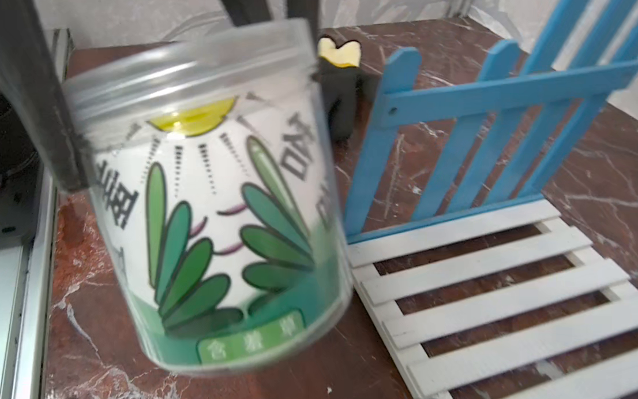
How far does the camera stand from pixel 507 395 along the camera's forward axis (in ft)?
0.913

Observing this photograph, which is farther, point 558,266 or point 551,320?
point 558,266

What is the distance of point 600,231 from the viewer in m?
0.423

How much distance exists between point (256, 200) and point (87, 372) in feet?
0.720

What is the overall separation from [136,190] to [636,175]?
0.557 metres

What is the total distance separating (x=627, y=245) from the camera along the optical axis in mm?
415

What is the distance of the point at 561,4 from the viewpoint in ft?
0.853

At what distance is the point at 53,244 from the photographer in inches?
11.72

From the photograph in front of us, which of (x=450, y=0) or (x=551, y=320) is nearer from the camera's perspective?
(x=551, y=320)

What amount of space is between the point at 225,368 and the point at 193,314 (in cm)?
1.9

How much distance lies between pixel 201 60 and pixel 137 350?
9.11 inches

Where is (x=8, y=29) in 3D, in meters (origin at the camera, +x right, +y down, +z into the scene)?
(-0.071, -0.036, 0.077)

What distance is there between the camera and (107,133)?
0.090 m

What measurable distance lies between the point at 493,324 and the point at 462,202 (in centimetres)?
10.0

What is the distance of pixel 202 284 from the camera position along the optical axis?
103 mm

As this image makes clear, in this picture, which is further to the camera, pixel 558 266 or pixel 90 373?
pixel 558 266

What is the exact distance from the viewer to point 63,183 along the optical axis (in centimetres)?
9.4

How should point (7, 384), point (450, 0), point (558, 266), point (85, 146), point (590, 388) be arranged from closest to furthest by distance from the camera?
point (85, 146) → point (7, 384) → point (590, 388) → point (558, 266) → point (450, 0)

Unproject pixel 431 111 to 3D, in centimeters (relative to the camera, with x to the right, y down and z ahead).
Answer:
(6.7, -5.2, 26.2)

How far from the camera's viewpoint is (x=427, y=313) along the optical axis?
0.299 metres

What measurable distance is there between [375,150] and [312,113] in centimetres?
16.2

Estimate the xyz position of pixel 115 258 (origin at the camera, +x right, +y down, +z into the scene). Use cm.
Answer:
(-6.2, 1.7, 10.9)

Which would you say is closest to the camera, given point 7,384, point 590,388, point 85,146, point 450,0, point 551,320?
point 85,146
